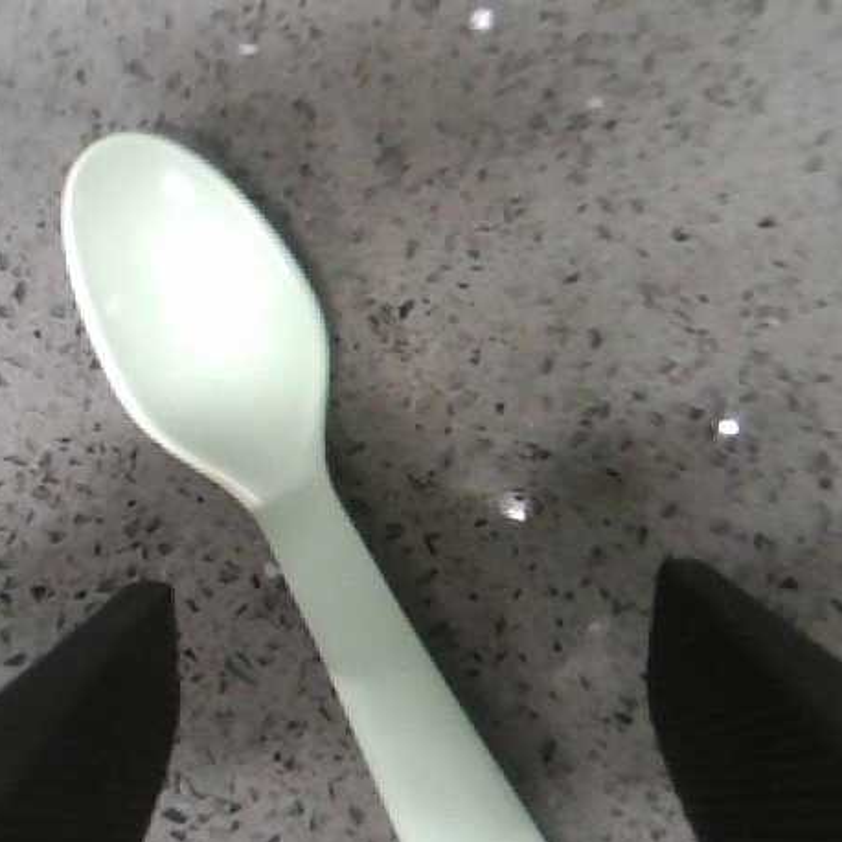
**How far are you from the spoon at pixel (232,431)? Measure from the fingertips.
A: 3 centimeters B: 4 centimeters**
B

